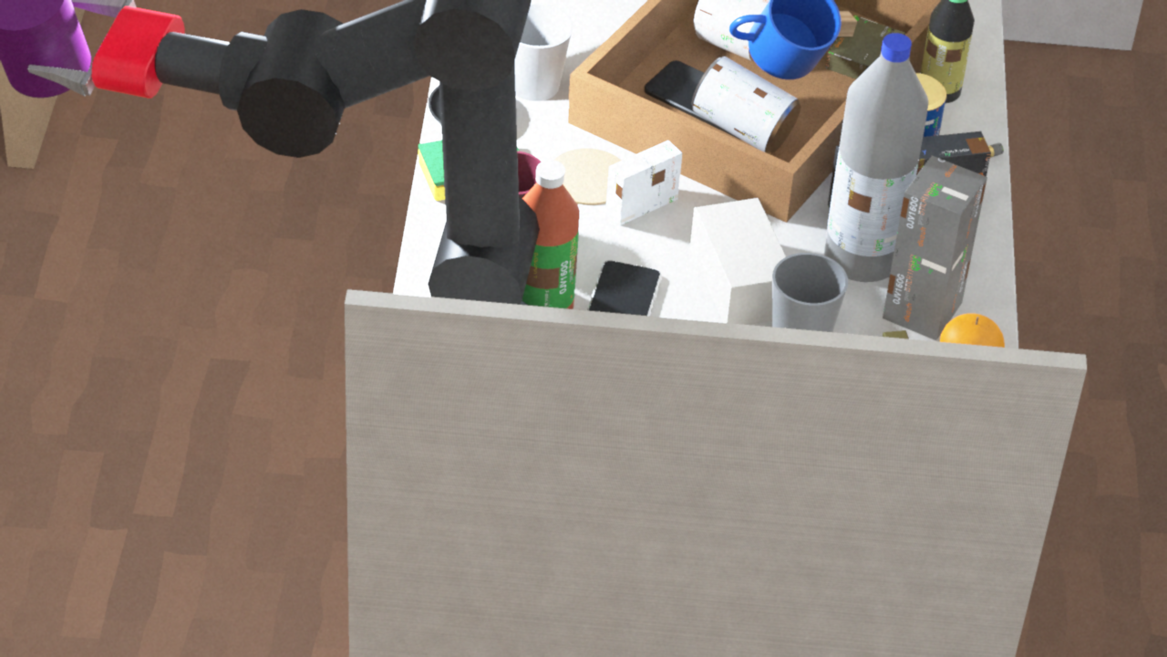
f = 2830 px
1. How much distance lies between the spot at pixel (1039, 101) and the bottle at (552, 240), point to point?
198 centimeters
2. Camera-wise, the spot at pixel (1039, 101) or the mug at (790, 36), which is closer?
the mug at (790, 36)
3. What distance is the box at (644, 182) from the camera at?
321 centimeters
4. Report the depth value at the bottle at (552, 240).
302 centimeters
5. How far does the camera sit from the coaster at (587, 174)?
329 centimeters
